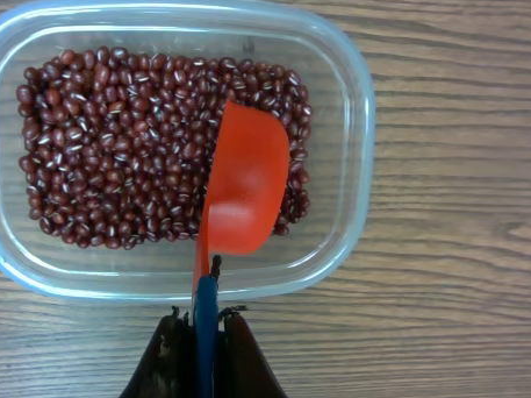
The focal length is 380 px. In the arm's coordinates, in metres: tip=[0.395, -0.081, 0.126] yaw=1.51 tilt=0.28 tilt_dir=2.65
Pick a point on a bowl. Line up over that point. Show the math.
Bowl: at (157, 270)
Going straight down, the gripper lands at: (193, 230)
Error right in the picture ≈ -0.020 m
Error up in the picture ≈ -0.033 m
Picture right, in the arm's axes = (cos(yaw), sin(yaw)) = (cos(1.51), sin(1.51)) = (0.061, 0.998)
Picture up, in the arm's axes = (-sin(yaw), cos(yaw)) = (-0.998, 0.061)
Move = error right × picture right + error up × picture up = -0.020 × (0.061, 0.998) + (-0.033) × (-0.998, 0.061) = (0.032, -0.022) m
New position = tip + move = (0.395, -0.081) + (0.032, -0.022) = (0.427, -0.103) m
Length of the move = √(0.032² + (-0.022)²) = 0.039 m
Lined up before the move (within 0.02 m)? 0.039 ≥ 0.02, so no
